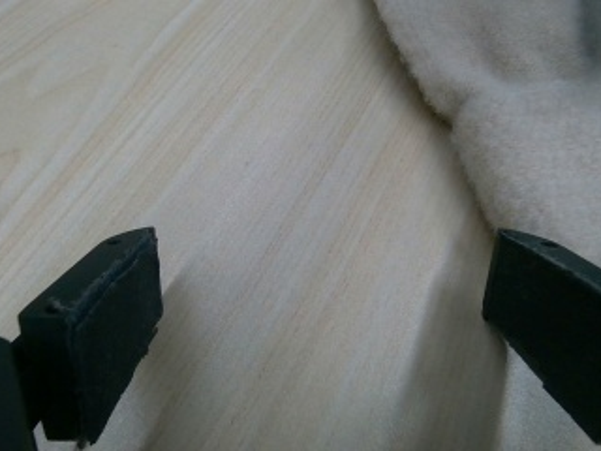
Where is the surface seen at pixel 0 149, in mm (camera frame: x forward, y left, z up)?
(121, 92, 23)

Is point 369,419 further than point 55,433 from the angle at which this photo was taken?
Yes

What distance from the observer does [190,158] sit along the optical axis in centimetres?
12.2

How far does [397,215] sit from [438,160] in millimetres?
24

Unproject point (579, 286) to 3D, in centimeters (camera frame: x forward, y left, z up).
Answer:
(6.6, -4.4, -1.0)

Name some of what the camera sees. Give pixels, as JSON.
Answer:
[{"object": "cream glove", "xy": [566, 123]}]

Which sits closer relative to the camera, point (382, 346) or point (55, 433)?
point (55, 433)

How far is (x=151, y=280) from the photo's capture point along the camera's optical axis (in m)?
0.082

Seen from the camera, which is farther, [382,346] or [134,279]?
[382,346]

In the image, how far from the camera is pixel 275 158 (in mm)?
123

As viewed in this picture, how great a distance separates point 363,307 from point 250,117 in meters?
0.069

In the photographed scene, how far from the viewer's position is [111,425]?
0.087m

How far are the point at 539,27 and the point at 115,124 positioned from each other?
0.138 m

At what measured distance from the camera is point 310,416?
0.090 m

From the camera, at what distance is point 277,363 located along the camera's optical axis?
0.312ft

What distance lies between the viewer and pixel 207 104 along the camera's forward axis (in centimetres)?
13.2

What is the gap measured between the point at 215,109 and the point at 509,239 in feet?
0.310

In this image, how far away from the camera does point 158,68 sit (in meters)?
0.140
